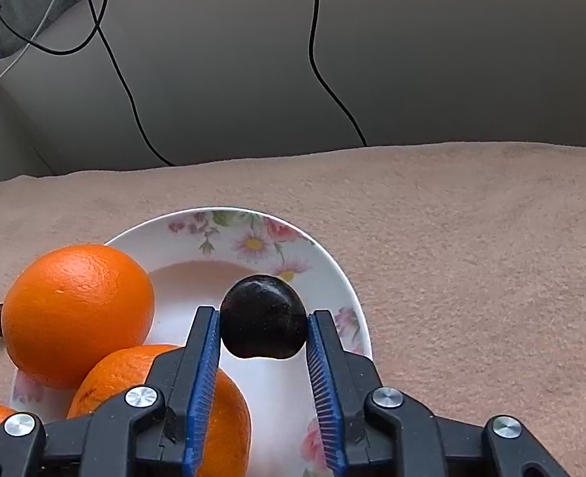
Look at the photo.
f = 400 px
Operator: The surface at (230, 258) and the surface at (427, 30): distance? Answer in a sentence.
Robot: I get 26.4 centimeters.
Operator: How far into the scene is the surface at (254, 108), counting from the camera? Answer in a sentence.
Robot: I'd estimate 40.2 centimeters.
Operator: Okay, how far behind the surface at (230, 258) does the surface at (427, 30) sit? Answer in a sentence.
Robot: The surface at (427, 30) is farther by 10.4 centimeters.
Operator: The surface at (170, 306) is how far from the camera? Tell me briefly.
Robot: About 20.6 centimeters from the camera.
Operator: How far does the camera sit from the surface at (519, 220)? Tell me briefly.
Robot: Roughly 19.2 centimeters from the viewpoint.
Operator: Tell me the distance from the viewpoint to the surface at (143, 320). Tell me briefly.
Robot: Estimated at 16.4 centimeters.
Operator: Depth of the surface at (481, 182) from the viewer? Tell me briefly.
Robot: Roughly 21.5 centimeters.
